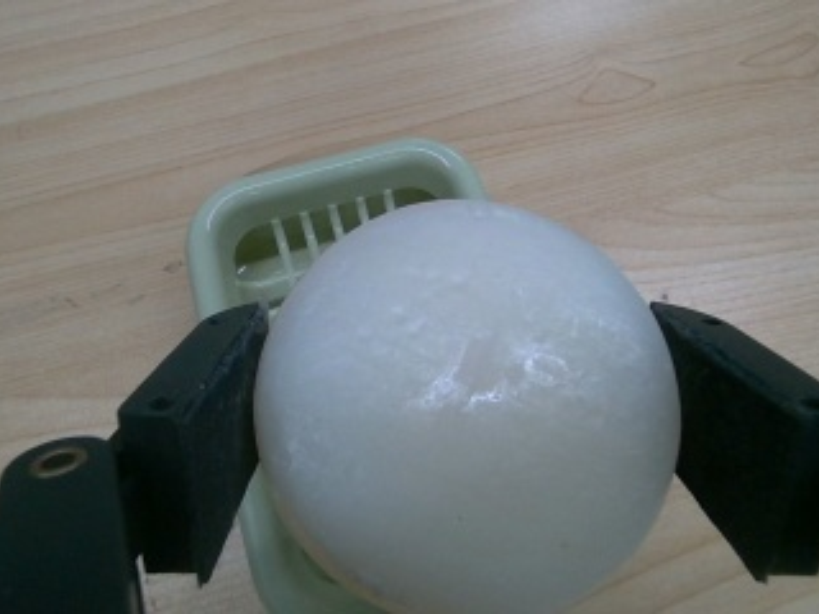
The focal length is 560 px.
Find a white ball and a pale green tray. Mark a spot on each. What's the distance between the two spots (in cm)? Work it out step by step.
White ball: pixel (467, 402), depth: about 7.2 cm
Pale green tray: pixel (267, 223), depth: about 16.4 cm
Difference across the image: about 6.0 cm
Depth difference = 16.4 - 7.2 = 9.2 cm
Straight-line distance = sqrt(difference across the image^2 + depth difference^2) = sqrt(6.0^2 + 9.2^2) = 11.0 cm
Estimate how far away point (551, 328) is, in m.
0.076
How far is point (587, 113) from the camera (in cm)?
20.6
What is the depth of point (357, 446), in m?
0.073
